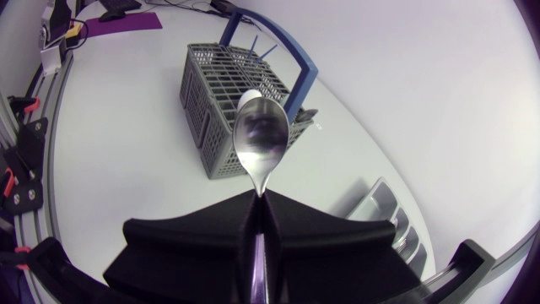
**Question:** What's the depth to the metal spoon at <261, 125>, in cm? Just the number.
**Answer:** 9.3

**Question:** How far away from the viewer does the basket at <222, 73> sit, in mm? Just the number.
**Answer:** 279

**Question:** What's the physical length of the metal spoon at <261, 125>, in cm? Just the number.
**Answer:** 3.8

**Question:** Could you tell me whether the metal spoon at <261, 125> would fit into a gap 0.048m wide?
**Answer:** yes

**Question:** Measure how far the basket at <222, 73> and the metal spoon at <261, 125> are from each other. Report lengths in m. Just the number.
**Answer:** 0.220

